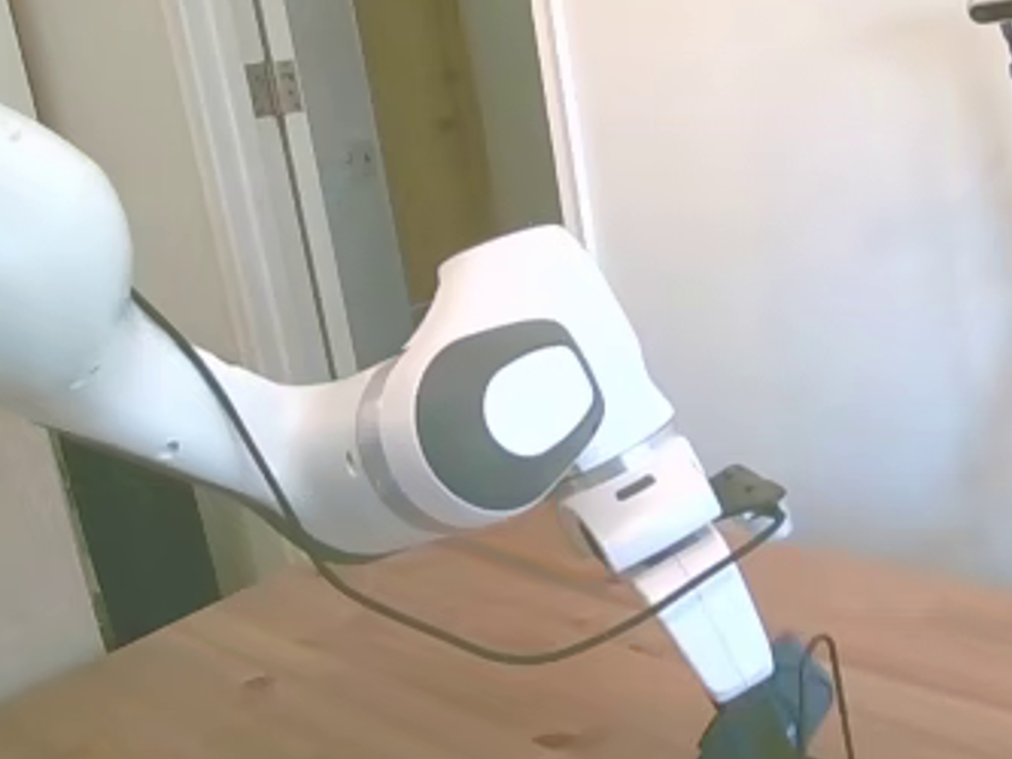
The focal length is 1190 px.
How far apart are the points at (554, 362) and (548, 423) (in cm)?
3.1
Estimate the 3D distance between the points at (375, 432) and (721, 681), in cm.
20.6
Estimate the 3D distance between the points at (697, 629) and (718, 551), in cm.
3.9
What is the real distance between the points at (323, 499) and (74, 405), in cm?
13.8
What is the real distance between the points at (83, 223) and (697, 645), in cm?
33.0
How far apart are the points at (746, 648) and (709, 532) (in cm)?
5.8
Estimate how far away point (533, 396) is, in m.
0.57
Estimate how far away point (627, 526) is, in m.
0.59
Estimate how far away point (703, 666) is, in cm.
57.8
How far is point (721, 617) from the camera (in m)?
0.58
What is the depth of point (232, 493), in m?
0.60
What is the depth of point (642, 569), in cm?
59.0
